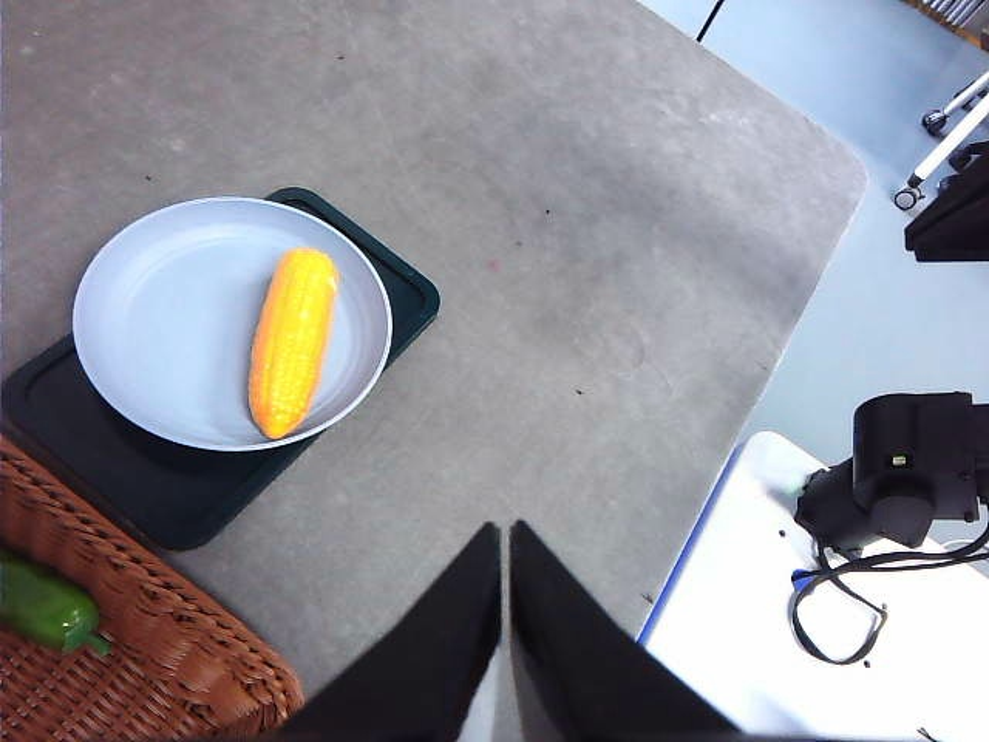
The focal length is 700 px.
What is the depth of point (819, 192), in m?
0.79
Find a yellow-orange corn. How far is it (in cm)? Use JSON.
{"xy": [291, 343], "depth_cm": 47.0}
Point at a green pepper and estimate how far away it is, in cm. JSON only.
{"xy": [45, 606], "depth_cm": 35.3}
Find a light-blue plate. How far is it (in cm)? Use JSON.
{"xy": [163, 288], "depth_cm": 50.5}
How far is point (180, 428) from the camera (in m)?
0.45
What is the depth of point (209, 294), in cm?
51.2
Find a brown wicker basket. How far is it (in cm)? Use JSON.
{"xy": [108, 650], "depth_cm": 38.0}
